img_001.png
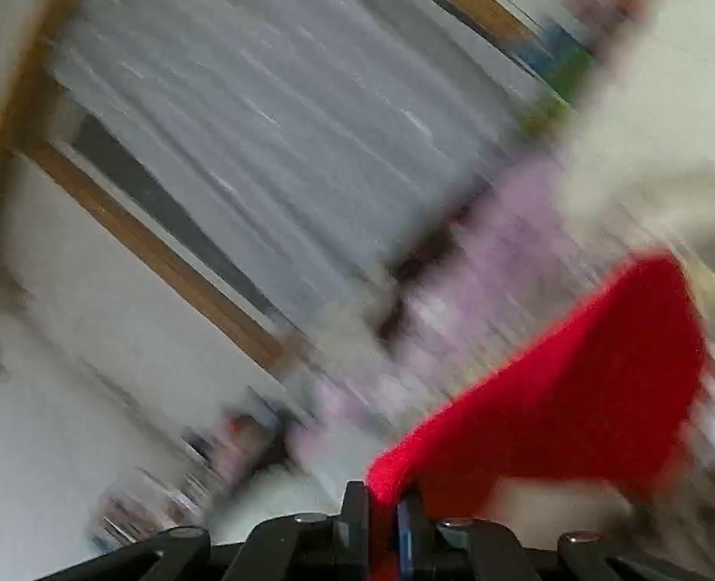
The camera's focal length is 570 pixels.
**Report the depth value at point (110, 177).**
7.1 ft

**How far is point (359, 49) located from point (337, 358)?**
3.0 ft

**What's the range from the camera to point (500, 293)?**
4.4 ft

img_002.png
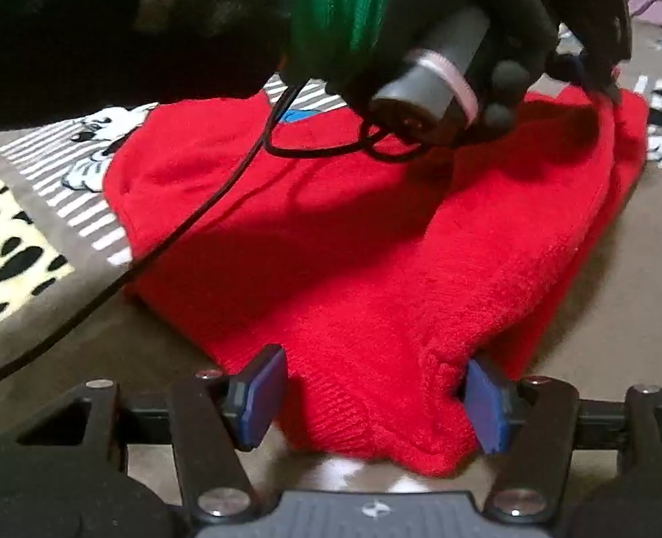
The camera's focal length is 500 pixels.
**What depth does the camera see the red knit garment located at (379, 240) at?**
0.7 ft

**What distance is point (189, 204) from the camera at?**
0.9 ft

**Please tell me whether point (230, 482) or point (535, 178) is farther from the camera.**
point (535, 178)

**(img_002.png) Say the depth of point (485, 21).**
0.6 ft

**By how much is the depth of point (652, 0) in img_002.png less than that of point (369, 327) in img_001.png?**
2.3 ft

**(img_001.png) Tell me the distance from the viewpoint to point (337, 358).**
5.5 ft

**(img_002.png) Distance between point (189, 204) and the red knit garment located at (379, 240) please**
0.4 ft

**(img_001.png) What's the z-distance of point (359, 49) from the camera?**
5.2 ft

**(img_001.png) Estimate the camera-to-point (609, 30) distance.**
4.6 ft

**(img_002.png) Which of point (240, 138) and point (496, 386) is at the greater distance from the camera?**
point (240, 138)

